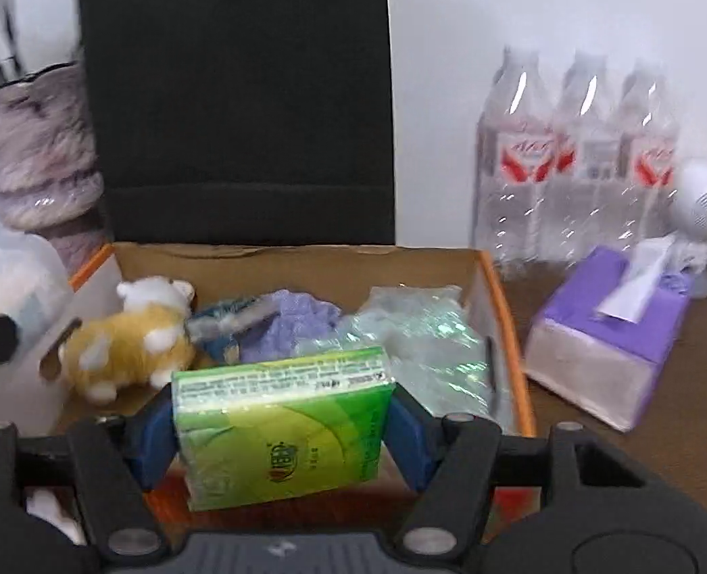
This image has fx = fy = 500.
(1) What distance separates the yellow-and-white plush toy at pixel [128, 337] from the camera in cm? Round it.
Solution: 34 centimeters
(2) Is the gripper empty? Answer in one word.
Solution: No
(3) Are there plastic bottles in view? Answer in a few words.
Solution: Yes, clear plastic bottles.
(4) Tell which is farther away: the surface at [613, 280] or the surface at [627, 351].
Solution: The surface at [613, 280]
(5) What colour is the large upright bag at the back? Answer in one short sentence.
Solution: The bag is black.
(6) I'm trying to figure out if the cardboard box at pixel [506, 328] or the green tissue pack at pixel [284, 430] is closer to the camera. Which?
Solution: The green tissue pack
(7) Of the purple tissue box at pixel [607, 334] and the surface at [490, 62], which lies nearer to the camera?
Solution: The purple tissue box at pixel [607, 334]
